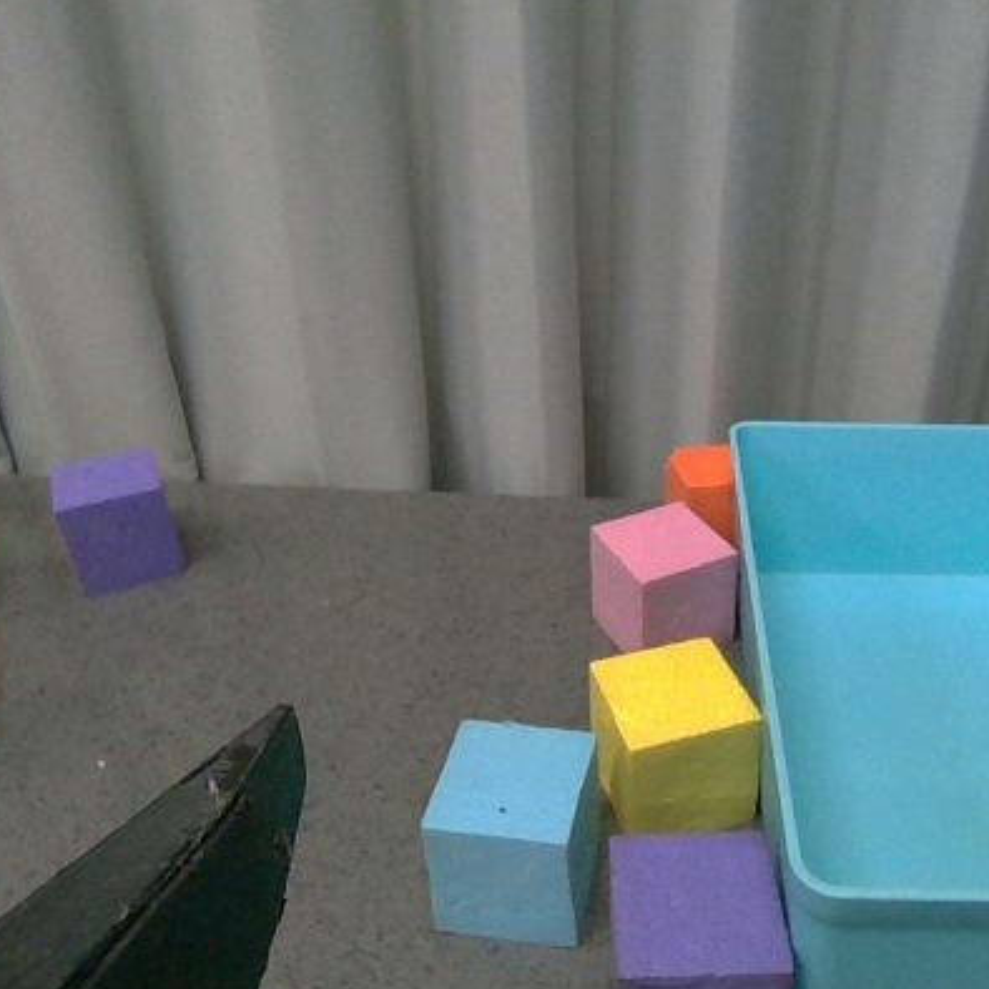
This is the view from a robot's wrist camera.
### I want a half-size crop that includes the yellow cube at (x=673, y=716). Which half do I discard, left or right?
Left.

### If the block at (x=513, y=812) and the yellow cube at (x=673, y=716) swapped places, on which side of the yellow cube at (x=673, y=716) would the block at (x=513, y=812) then be in the image, right or left?
Right.

### Counting everything to the gripper's right as seen by the camera, is the block at (x=513, y=812) one of the things counted?
No.

